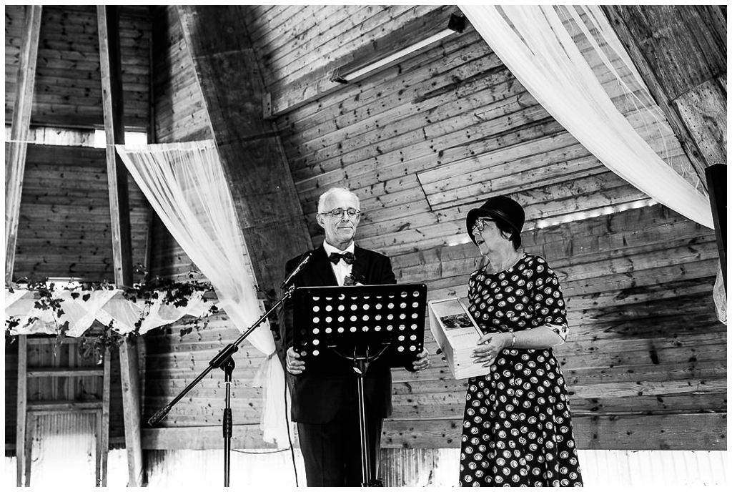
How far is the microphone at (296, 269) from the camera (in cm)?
265.8
